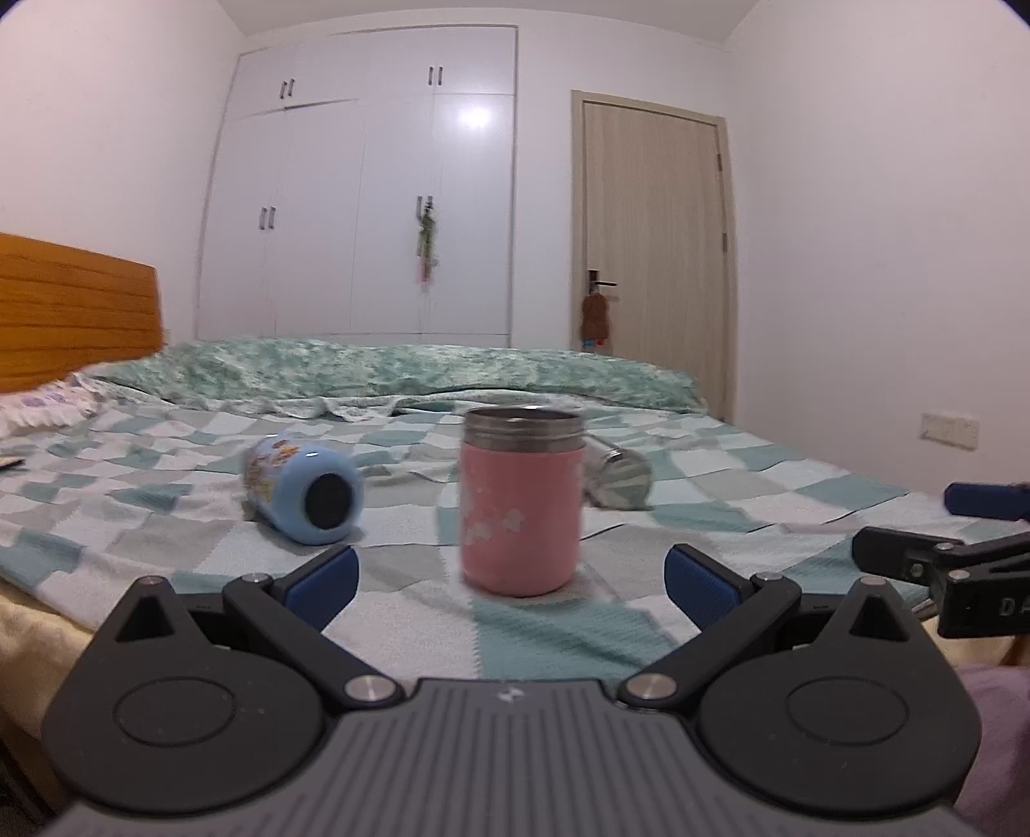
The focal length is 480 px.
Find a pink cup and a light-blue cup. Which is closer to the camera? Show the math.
Pink cup: pixel (519, 506), depth ≈ 27.9 cm
Light-blue cup: pixel (303, 490), depth ≈ 34.0 cm
Depths: 27.9 < 34.0
Closer to the camera: pink cup
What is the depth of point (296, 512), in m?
0.337
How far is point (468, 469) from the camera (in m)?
0.292
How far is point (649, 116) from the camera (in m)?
2.160
